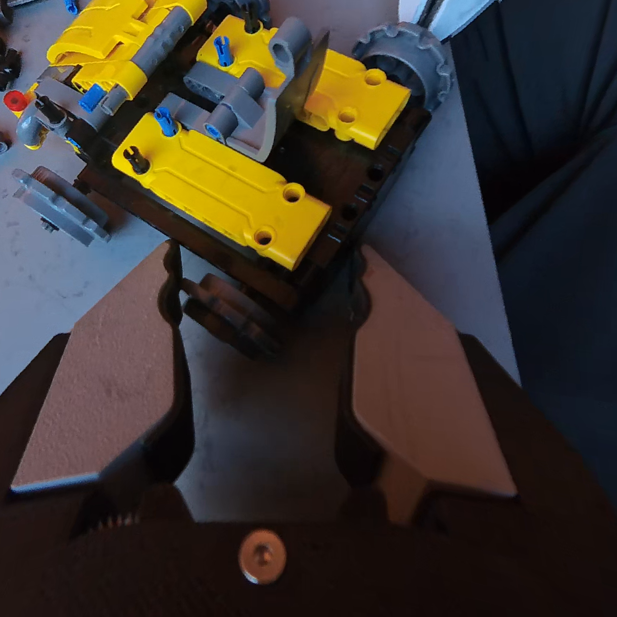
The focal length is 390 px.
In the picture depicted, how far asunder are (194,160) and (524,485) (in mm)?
115

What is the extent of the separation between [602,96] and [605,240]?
13.4 centimetres

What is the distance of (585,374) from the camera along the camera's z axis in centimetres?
22.2

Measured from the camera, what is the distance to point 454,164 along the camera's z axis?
163 millimetres

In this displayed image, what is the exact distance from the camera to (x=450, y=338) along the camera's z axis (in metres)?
0.09

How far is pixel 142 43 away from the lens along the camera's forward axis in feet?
0.36

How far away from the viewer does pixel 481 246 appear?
15.5cm

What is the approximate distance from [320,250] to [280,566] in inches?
3.42

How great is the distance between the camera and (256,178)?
0.386ft

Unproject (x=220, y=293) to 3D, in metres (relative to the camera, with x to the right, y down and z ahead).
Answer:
(-0.028, -0.005, 0.118)

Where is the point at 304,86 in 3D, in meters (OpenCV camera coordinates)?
(-0.002, -0.061, 0.103)

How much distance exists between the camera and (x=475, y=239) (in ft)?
0.51

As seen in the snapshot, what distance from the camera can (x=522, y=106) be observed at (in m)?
0.31

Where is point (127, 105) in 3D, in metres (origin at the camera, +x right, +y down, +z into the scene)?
(-0.066, -0.074, 0.129)

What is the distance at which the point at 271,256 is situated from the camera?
0.376 ft

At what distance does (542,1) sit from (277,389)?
1.123ft
